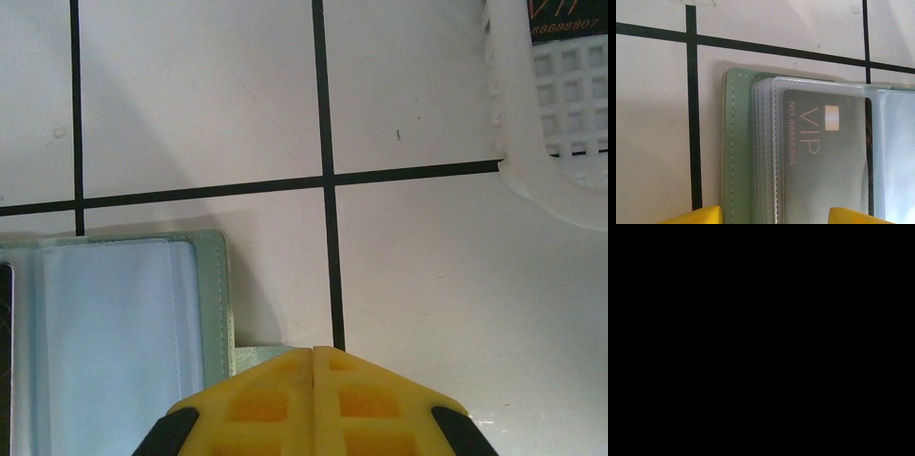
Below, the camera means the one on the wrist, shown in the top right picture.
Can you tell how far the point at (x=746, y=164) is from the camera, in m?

about 0.10 metres

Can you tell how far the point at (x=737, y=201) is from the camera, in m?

about 0.10 metres

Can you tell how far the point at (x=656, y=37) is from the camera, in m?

about 0.09 metres

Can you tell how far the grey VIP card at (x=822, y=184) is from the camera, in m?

about 0.10 metres

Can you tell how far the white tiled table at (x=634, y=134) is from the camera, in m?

about 0.09 metres

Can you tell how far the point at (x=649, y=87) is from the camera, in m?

about 0.09 metres

